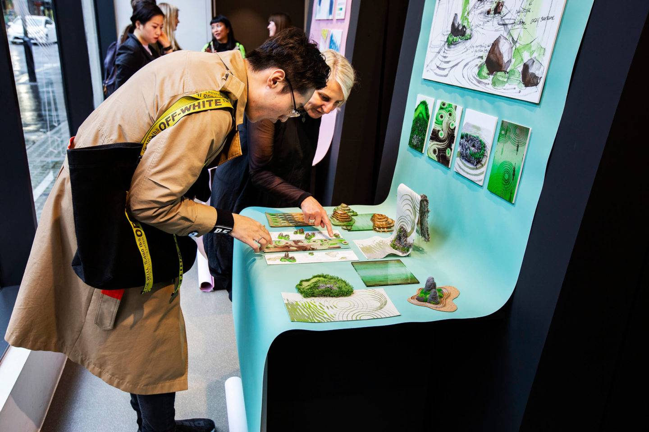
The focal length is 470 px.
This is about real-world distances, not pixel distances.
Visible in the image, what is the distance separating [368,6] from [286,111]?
5.69 feet

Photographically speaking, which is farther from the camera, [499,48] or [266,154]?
[266,154]

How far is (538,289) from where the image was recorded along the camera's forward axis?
1.23 m

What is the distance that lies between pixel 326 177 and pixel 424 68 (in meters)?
1.67

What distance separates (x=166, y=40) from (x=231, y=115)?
3.46m

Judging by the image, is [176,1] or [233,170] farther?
[176,1]

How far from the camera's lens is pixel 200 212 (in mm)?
1239

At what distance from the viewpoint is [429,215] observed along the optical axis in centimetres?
176

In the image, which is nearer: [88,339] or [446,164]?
[88,339]

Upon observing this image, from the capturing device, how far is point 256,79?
125cm

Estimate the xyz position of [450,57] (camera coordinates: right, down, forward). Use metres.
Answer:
(0.45, -0.57, 1.67)

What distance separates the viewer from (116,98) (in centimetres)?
118

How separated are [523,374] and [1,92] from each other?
240cm

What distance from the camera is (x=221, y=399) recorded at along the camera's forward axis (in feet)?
7.01

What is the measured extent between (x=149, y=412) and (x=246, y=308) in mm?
453

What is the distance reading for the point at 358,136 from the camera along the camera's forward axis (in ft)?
9.93

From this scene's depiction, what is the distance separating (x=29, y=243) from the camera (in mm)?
2420

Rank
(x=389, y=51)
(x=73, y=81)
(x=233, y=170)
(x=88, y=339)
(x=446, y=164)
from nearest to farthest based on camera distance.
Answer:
(x=88, y=339) < (x=446, y=164) < (x=233, y=170) < (x=389, y=51) < (x=73, y=81)

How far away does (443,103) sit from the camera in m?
1.73

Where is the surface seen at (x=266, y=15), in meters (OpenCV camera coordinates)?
(-0.82, -2.84, 6.59)

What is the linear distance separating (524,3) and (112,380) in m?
1.59

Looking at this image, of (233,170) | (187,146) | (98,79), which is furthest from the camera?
(98,79)

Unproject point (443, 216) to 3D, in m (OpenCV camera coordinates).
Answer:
(0.43, 0.00, 1.69)
